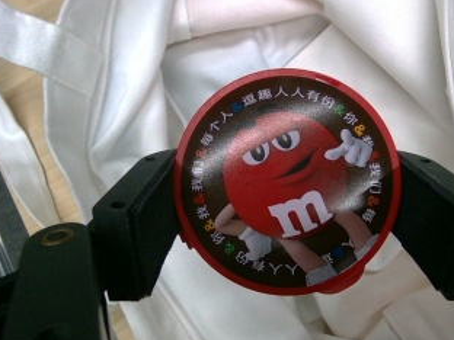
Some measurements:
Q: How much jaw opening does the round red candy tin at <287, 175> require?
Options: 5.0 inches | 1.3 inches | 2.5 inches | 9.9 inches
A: 2.5 inches
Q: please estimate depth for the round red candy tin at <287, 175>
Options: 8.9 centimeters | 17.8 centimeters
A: 8.9 centimeters
